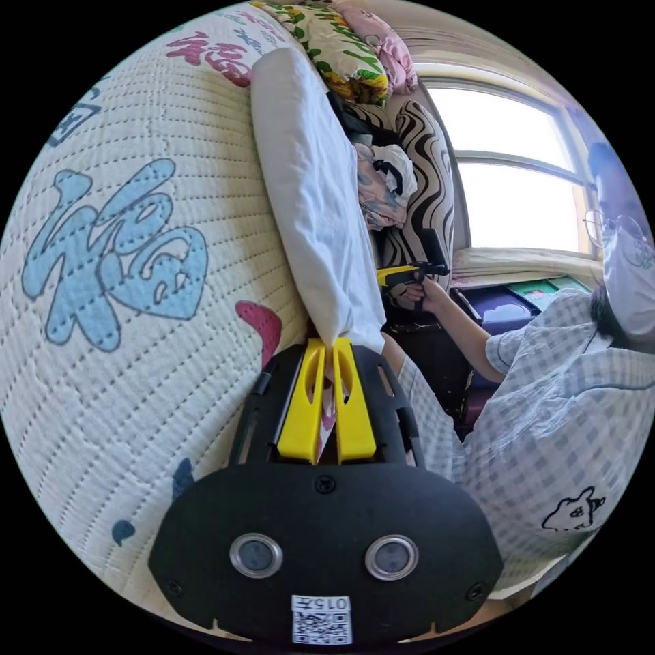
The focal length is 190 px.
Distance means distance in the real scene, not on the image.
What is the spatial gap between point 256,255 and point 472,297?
1074 millimetres

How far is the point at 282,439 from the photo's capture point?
0.063 m

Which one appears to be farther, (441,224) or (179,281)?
(441,224)

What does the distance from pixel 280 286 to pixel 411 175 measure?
0.586m

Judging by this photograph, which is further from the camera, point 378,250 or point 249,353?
point 378,250

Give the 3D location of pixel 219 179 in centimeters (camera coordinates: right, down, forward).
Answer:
(-6.3, -8.6, 7.5)

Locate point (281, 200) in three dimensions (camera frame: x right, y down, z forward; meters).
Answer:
(-0.032, -0.086, 0.105)

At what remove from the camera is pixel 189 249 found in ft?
0.220

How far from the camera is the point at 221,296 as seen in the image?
0.280 ft

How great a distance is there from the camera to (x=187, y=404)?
65 millimetres

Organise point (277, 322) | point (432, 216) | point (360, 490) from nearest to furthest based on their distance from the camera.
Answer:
point (360, 490)
point (277, 322)
point (432, 216)

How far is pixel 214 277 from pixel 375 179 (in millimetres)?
551

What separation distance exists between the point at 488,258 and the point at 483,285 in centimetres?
19.2

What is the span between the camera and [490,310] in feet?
2.332

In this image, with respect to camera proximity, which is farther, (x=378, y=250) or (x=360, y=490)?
(x=378, y=250)

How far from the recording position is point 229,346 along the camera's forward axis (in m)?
0.089

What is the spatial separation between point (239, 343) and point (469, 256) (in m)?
1.213

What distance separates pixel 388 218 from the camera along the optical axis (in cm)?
49.4

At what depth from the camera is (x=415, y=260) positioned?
1.762 ft

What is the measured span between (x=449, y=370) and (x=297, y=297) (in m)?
0.750

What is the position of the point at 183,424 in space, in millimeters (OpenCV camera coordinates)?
(-63, 39, 61)

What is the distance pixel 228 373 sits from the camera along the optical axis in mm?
88

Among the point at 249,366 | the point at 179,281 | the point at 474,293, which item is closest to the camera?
the point at 179,281
